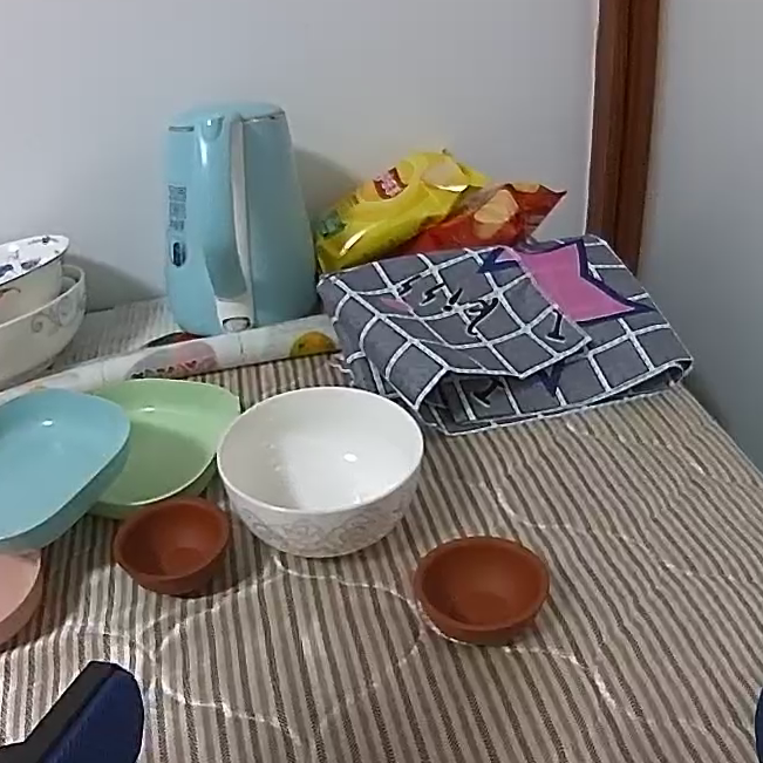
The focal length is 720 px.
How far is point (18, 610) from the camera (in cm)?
35.2
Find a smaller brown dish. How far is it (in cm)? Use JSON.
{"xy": [478, 587], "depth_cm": 39.9}
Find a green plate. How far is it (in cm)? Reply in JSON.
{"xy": [178, 419], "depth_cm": 52.6}
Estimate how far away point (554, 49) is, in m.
0.707
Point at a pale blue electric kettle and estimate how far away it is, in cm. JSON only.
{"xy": [237, 254], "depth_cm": 54.1}
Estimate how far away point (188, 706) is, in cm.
34.1
